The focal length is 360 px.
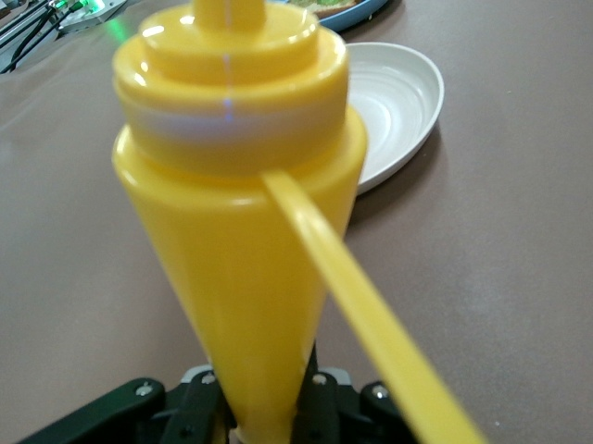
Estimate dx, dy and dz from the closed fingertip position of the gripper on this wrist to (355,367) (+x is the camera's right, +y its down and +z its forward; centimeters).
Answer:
(3.8, 0.9, 0.7)

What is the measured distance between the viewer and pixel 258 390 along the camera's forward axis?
10.0 cm

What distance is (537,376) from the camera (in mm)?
146

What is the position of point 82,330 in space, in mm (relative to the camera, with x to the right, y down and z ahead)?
(-148, 74, 243)

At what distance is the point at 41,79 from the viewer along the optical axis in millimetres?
690

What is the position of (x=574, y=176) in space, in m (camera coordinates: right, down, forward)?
(0.154, -0.027, 0.199)

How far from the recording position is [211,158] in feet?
0.20

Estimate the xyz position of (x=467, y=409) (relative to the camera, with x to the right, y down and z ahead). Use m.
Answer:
(0.069, 0.077, 0.146)

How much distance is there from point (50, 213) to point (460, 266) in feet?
1.24

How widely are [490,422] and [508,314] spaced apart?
0.158ft

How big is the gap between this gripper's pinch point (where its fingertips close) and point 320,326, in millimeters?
35

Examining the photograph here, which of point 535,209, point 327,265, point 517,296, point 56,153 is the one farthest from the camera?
point 56,153

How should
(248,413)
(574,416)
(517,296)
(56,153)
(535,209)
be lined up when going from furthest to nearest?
(56,153) > (535,209) > (517,296) > (574,416) > (248,413)

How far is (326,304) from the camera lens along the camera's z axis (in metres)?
0.20

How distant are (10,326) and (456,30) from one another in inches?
17.87

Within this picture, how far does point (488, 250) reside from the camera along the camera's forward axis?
0.616 ft

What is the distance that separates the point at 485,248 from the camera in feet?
0.62

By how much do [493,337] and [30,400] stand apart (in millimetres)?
267

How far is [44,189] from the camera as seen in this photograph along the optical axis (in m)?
0.40

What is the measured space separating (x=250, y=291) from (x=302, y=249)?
0.01m

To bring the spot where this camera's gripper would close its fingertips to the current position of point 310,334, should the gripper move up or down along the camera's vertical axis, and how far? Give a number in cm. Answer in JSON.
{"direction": "up", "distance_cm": 2.8}

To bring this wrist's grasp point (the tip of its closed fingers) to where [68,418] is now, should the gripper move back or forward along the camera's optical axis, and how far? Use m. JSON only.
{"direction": "back", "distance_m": 0.066}

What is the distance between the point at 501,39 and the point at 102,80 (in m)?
0.56

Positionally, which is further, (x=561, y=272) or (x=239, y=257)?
(x=561, y=272)

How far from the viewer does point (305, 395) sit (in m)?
0.11

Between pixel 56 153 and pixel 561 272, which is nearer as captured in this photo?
pixel 561 272

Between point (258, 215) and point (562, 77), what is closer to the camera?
point (258, 215)
